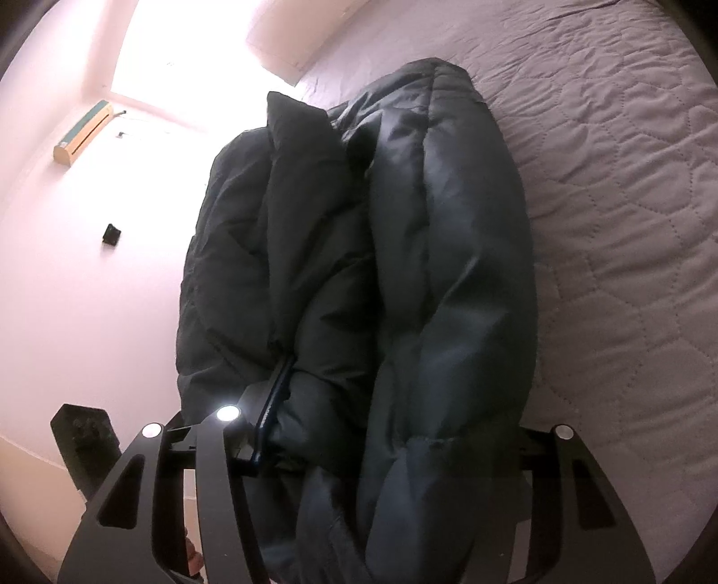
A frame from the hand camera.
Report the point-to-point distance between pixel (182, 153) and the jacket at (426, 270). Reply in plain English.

Pixel (182, 153) and the jacket at (426, 270) are 280.9 cm apart.

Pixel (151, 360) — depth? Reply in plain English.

Pixel (151, 360) sits 141.4 cm from the camera.

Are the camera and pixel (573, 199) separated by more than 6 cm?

Yes.

